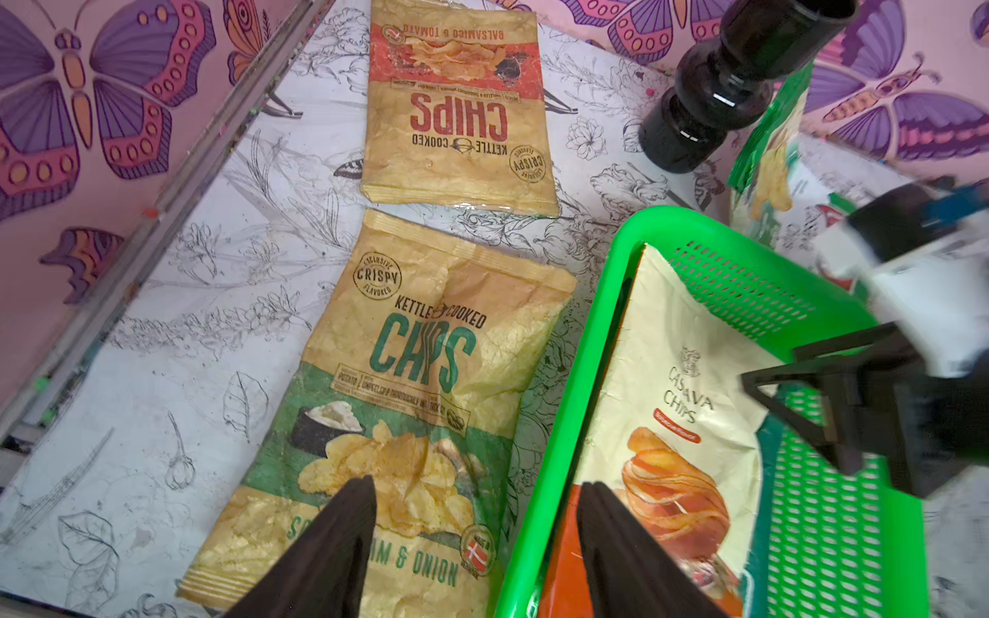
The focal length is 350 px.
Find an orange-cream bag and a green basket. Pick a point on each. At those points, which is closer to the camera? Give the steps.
Orange-cream bag: pixel (458, 142), depth ≈ 37.7 cm
Green basket: pixel (836, 556), depth ≈ 25.8 cm
Depths: 25.8 < 37.7
Closer: green basket
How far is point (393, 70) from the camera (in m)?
0.405
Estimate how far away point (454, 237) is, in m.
0.335
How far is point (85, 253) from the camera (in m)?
0.314
